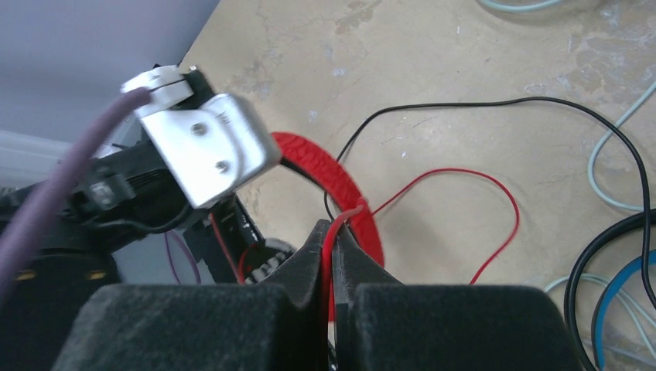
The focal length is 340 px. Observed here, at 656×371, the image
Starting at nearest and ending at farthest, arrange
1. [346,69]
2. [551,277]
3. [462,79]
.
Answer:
1. [551,277]
2. [462,79]
3. [346,69]

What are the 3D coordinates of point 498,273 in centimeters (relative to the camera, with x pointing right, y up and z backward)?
(16.7, -8.5, -34.1)

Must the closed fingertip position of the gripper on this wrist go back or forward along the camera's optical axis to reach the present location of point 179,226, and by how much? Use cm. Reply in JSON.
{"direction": "forward", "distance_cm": 8.1}

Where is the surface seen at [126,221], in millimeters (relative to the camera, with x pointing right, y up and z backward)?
(-125, -18, -201)

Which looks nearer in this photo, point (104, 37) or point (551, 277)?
point (551, 277)

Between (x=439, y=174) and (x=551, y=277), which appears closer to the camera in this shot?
(x=551, y=277)

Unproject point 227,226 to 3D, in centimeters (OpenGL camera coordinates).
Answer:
(-17.1, -5.6, -53.9)

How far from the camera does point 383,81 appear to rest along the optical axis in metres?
0.431

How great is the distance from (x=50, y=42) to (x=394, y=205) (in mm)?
641

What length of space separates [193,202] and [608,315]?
0.351 meters

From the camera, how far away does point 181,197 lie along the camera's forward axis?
0.720 feet

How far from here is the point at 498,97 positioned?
1.175 feet

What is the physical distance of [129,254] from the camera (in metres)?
0.671

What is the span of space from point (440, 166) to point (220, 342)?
1.238 feet

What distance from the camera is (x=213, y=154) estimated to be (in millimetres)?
155

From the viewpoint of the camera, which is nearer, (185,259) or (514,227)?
(514,227)

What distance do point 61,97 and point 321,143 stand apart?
0.546 metres

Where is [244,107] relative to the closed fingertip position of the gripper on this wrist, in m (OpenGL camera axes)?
(-0.042, 0.056, -0.013)

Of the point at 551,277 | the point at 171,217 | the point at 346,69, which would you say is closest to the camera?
the point at 171,217

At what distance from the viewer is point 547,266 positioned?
320 mm

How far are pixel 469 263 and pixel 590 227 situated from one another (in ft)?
0.371

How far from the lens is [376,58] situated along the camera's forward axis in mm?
440

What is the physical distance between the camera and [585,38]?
32.4 centimetres

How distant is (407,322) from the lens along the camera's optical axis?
32 millimetres

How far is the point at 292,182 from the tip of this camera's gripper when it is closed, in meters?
0.346

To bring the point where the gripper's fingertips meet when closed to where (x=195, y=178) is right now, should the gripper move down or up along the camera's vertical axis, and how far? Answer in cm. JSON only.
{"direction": "up", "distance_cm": 2.1}

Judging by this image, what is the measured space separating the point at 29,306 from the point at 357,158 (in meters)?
0.353
